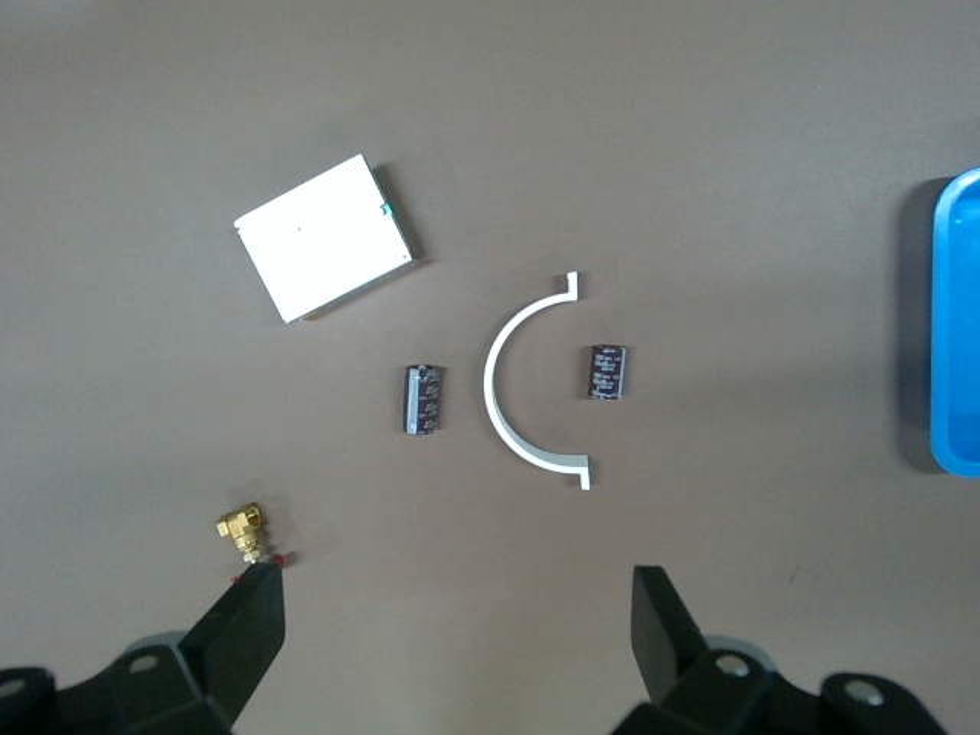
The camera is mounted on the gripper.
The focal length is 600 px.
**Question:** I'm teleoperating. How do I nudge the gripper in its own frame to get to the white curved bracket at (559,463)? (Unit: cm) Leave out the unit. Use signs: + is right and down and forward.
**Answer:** [+7.0, +5.6, +38.9]

